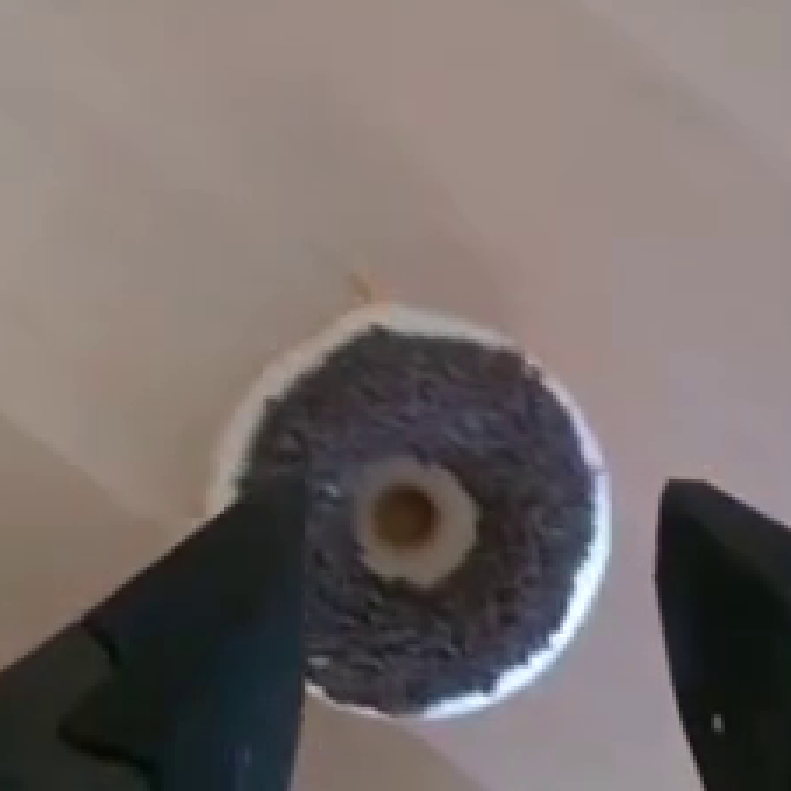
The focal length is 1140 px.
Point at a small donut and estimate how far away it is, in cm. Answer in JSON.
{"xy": [407, 414], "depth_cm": 13.4}
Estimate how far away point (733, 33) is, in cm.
16.5
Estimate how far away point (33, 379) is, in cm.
15.2
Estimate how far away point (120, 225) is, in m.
0.155
